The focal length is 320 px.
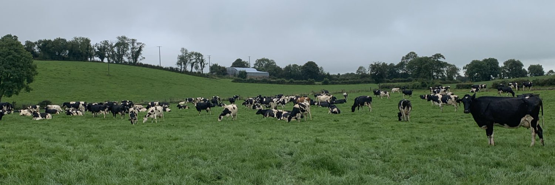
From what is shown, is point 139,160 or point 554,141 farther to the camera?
point 554,141

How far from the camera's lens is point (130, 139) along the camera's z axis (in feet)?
39.0

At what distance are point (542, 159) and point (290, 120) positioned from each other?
12794 millimetres

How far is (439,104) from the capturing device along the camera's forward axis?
26.0 m

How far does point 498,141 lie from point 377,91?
32.0 meters

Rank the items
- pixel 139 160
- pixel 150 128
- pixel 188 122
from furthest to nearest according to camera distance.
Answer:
pixel 188 122
pixel 150 128
pixel 139 160

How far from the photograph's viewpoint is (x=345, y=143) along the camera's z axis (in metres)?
10.6

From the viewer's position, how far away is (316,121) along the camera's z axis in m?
19.2

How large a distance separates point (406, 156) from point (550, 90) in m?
38.3

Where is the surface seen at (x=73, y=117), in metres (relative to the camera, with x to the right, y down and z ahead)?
(-16.31, 1.96, 25.56)

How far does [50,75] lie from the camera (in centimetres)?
6181

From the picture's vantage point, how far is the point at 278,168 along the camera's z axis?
7215 mm

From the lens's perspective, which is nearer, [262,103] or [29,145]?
[29,145]

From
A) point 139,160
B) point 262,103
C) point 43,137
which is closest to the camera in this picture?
point 139,160

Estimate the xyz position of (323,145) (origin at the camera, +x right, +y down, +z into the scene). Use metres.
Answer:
(1.43, 1.66, 10.02)

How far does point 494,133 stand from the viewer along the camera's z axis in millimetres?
11969

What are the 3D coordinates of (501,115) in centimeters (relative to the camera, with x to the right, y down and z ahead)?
(668, 69, 956)

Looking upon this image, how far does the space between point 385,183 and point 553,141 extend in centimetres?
748

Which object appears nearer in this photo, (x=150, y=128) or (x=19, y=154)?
(x=19, y=154)

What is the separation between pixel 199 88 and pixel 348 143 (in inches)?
2317

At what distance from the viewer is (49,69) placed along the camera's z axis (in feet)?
219

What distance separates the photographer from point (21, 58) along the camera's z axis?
130 ft

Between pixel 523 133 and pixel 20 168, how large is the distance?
1542cm
